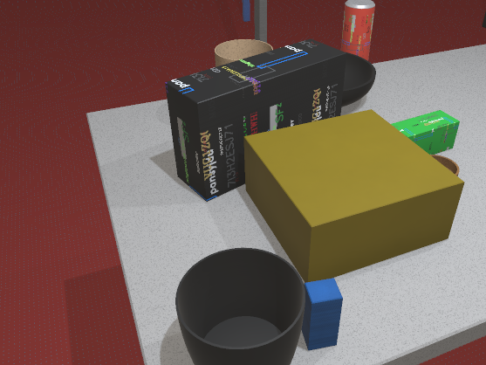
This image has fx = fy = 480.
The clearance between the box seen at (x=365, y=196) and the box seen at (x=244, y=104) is 1.1cm.
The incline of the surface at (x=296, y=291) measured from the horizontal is 87°.
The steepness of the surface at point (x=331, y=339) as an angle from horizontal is 90°.
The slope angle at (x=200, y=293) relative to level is 84°.
